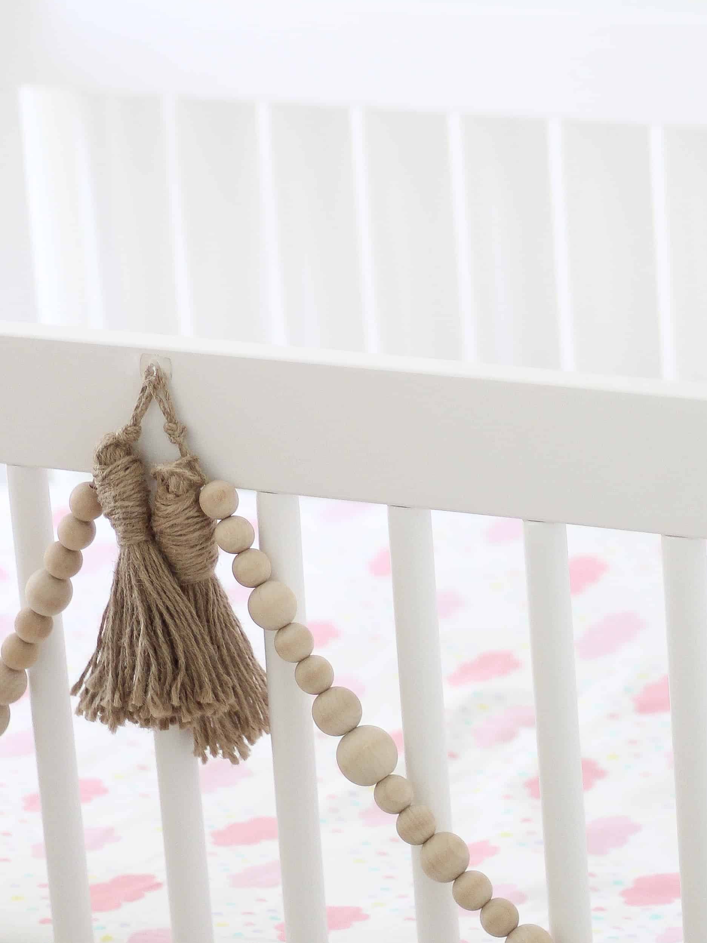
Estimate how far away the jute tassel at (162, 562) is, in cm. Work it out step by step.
Endpoints: (149, 364), (115, 728)
Actual span ≈ 16.0 cm
Span in pixels = √((149 - 115)² + (728 - 364)²) = 366 px
Focal length ≈ 5120 px
Distance from the camera = focal length × actual span / span in pixels = 5120 × 16.0 / 366 = 223.8 cm
